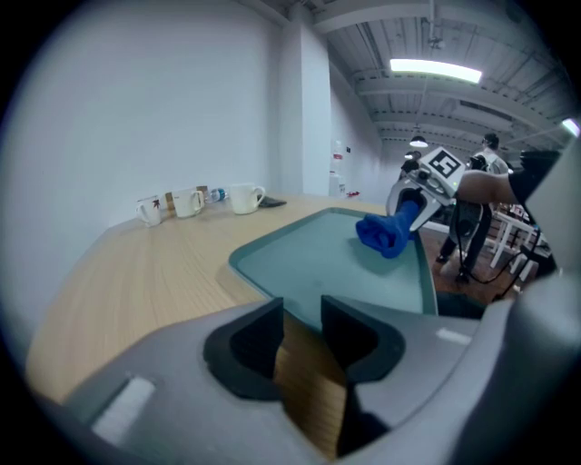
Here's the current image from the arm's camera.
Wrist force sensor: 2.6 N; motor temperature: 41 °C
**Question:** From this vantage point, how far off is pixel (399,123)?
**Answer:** Approximately 2.678m

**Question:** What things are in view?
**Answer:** Mugs, a tray, a blue cloth-like item, grippers, a table, people

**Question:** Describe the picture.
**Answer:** A gripper holds a crumpled blue item over a teal tray on a light wooden table, with white mugs by the wall and people in the background.

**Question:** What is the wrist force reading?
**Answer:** The wrist force sensor reads 2.6 N.

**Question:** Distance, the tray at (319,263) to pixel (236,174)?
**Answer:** Approximately 0.955m

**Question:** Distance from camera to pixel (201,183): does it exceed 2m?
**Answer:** No

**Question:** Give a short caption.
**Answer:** A gripper holding a blue item above a tray on a wooden table.

